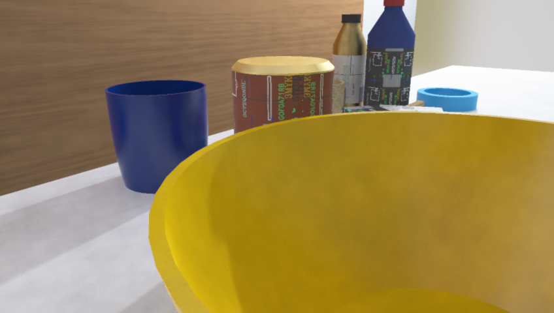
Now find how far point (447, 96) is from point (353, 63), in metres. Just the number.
0.16
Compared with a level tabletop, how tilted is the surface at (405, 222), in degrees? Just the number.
57
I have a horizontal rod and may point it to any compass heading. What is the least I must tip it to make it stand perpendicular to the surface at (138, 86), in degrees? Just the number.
0
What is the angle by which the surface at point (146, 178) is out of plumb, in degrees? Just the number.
7
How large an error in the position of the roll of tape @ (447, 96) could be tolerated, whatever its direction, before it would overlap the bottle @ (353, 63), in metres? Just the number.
0.10
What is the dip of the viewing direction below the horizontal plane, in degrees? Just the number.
19
